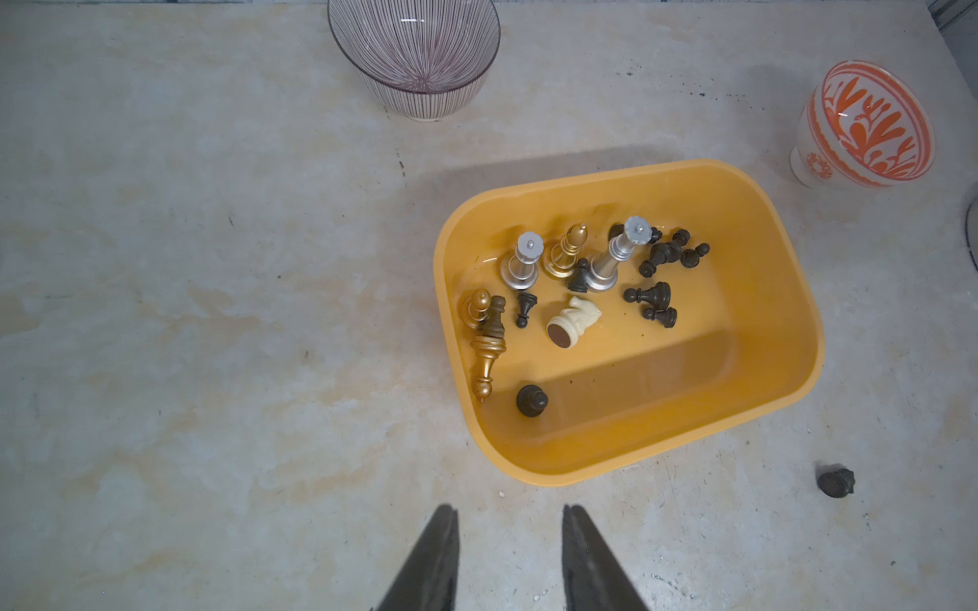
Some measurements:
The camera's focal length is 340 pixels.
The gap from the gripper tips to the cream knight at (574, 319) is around 7 inches.
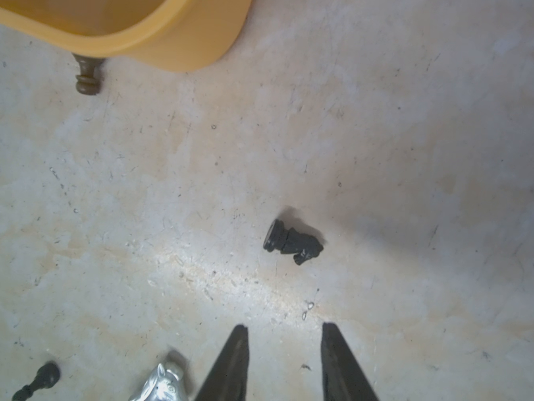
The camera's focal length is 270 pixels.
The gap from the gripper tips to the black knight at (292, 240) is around 2 inches.
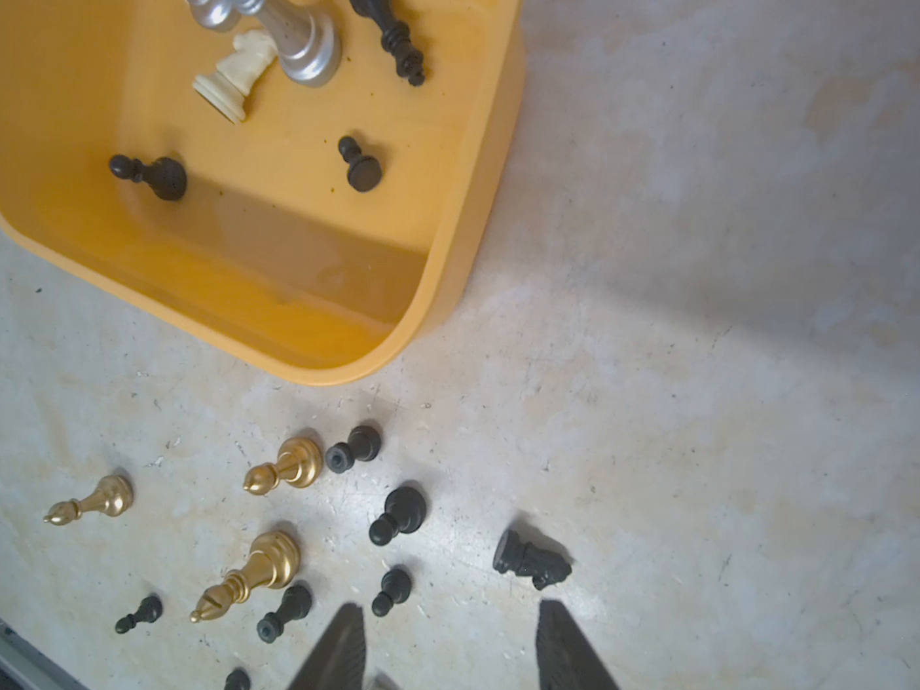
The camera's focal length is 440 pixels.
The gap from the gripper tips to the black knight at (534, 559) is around 4 inches.
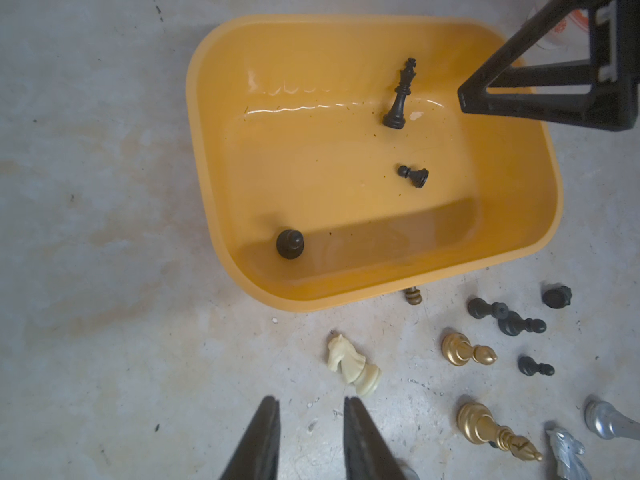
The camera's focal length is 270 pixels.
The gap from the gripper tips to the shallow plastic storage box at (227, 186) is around 6 inches.
